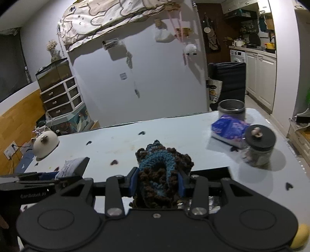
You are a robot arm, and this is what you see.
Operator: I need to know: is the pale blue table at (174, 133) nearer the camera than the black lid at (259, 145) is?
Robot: No
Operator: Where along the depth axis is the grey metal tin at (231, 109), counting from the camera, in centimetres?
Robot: 50.0 centimetres
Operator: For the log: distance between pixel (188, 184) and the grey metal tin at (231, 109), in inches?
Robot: 19.8 inches
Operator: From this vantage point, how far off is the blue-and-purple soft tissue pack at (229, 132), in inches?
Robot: 16.1 inches
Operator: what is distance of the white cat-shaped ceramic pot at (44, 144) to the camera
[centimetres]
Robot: 58.6 centimetres
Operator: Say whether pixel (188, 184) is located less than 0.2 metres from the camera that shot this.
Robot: Yes
